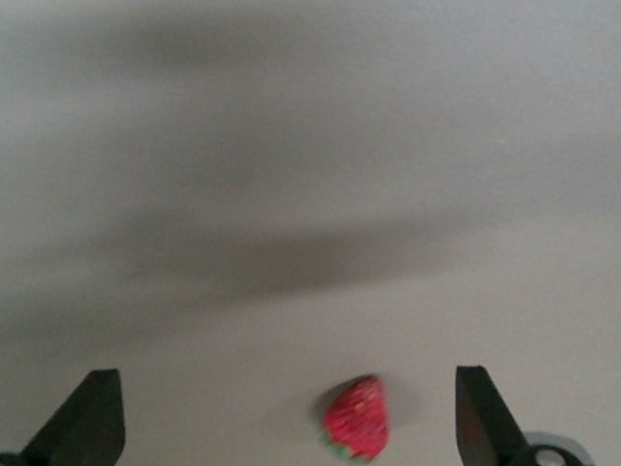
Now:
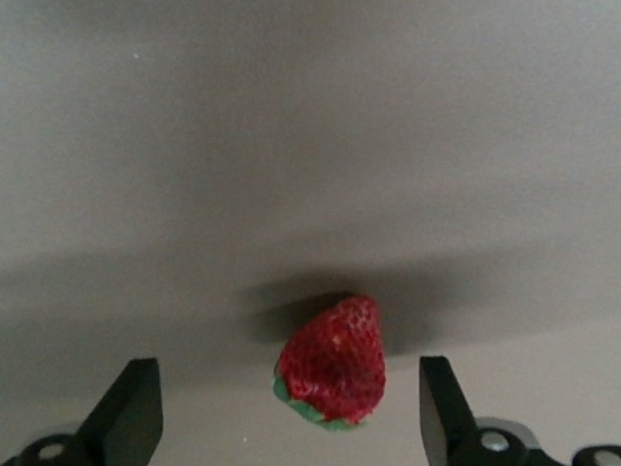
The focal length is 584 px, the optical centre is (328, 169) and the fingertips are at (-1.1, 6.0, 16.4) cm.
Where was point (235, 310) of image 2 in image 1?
[284, 396]
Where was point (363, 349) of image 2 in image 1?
[375, 412]
